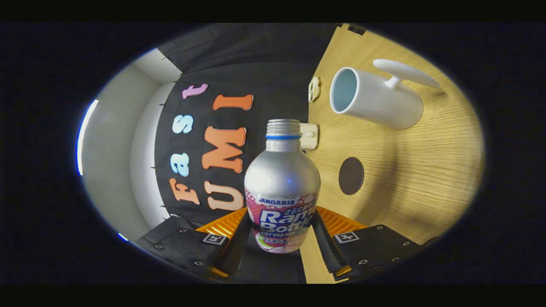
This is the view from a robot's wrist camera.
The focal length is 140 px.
**Question:** What's the z-distance of the point at x=361, y=208 from the camera?
**Answer:** 8.6 inches

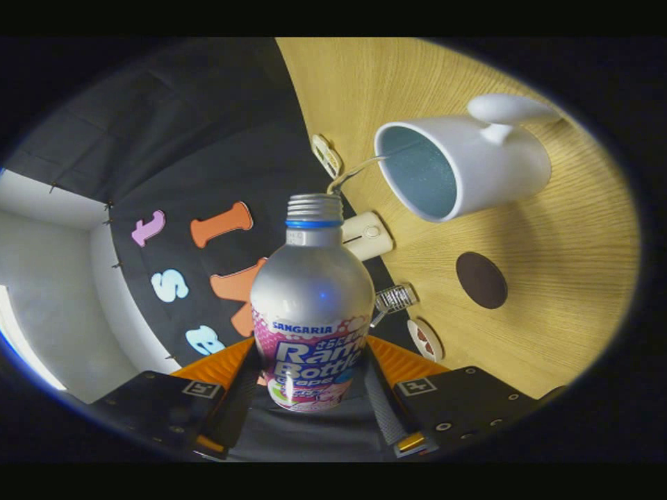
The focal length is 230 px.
**Question:** What's the z-distance of the bottle located at x=313, y=312 from the camera?
**Answer:** 3.6 inches

